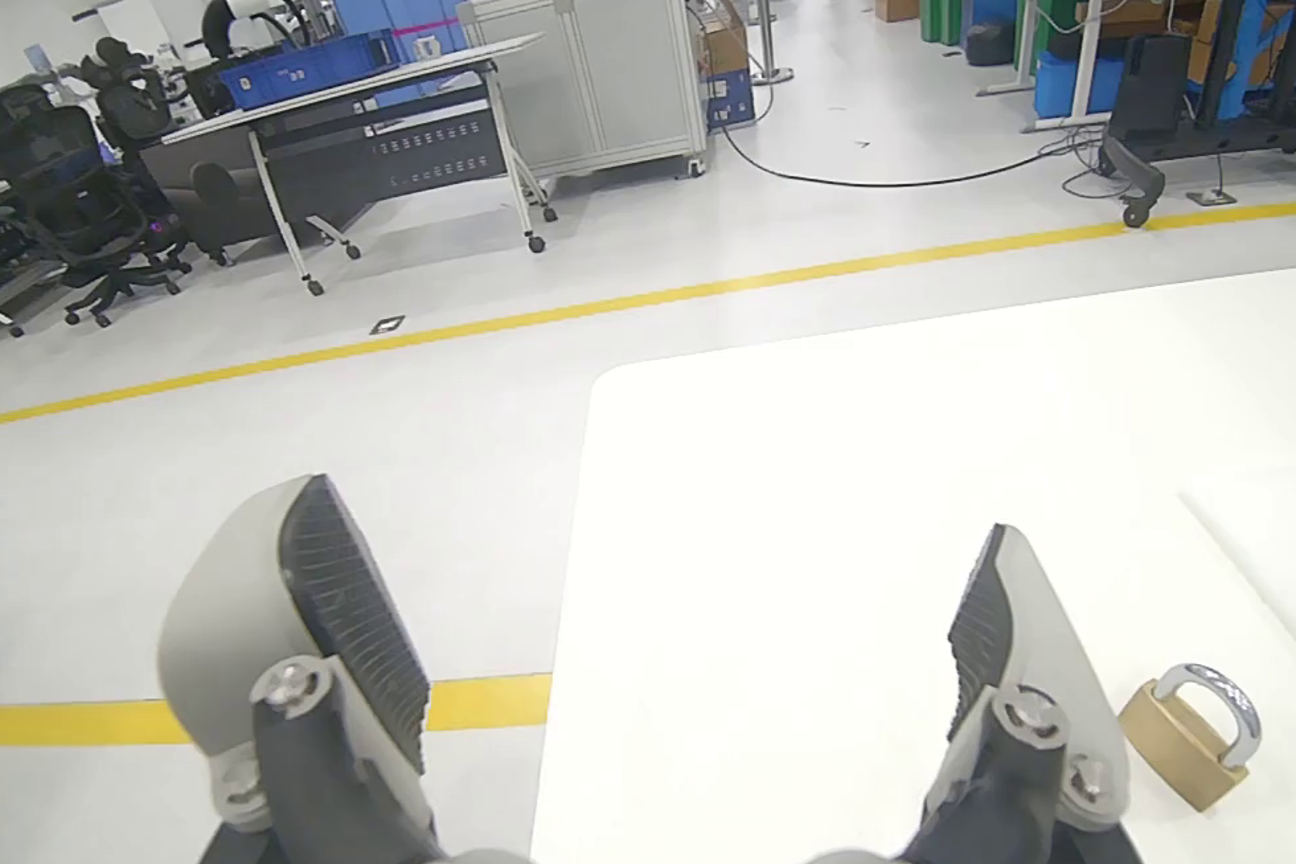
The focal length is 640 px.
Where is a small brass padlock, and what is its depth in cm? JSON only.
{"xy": [1173, 737], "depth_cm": 23.8}
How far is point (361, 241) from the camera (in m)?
3.180
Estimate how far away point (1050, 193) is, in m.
2.145
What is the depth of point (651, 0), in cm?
247.5
